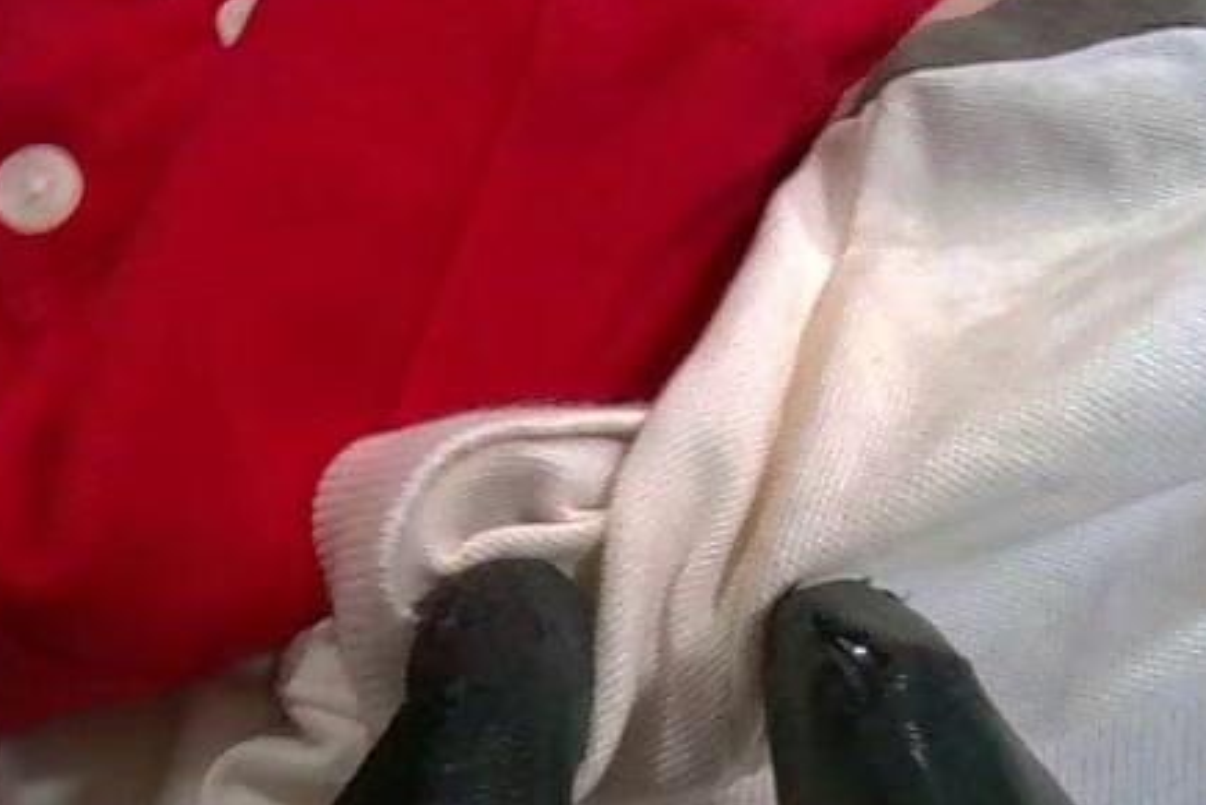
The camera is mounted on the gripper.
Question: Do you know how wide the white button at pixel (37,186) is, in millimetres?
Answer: It's about 12 mm across.

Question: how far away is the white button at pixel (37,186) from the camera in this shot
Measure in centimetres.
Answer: Close to 13.3 cm.

